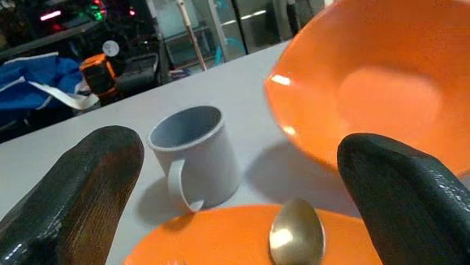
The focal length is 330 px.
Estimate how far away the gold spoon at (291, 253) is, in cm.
24.3
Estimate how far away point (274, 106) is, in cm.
32.4
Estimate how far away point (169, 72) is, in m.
0.916
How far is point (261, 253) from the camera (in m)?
0.265
